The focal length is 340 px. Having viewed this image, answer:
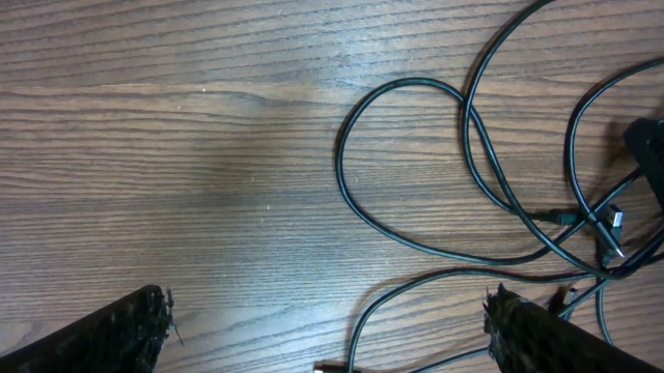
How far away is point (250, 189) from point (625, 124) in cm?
27.5

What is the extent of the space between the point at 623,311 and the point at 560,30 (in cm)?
24.0

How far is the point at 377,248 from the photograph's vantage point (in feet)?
0.83

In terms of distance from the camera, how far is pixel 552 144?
0.798 feet

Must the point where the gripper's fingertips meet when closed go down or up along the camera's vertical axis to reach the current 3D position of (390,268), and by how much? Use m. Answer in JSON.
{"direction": "down", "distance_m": 0.029}

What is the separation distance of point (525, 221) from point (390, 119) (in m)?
0.12

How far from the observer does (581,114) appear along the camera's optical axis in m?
0.24

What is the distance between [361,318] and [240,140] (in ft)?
0.54

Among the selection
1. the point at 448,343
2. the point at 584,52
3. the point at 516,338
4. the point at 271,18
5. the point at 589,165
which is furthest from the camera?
the point at 448,343

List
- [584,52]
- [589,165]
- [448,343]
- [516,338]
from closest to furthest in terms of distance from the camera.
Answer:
[516,338], [584,52], [589,165], [448,343]

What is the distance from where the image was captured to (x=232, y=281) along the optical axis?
0.817 feet

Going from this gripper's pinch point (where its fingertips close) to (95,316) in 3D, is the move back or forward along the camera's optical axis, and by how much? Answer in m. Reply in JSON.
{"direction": "back", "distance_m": 0.023}

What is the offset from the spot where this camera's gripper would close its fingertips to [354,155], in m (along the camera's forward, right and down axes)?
(0.138, 0.016, -0.055)

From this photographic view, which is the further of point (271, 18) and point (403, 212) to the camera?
point (403, 212)

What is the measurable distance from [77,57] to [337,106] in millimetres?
163

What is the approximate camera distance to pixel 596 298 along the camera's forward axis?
0.28 m

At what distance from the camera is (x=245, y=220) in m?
0.24

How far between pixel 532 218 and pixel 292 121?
195 mm

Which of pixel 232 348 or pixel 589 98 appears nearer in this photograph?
pixel 589 98

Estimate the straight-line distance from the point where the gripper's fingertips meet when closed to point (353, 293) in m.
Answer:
0.17

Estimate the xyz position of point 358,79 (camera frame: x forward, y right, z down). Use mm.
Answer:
(221, 17, -71)

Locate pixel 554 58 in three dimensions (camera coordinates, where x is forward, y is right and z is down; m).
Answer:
(0.228, 0.151, -0.088)

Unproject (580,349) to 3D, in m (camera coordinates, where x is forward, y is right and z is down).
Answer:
(0.064, 0.047, 0.031)

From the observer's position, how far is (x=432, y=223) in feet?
0.82

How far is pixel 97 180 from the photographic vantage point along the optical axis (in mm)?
223

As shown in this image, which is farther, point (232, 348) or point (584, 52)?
point (232, 348)

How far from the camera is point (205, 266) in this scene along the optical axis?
245 mm
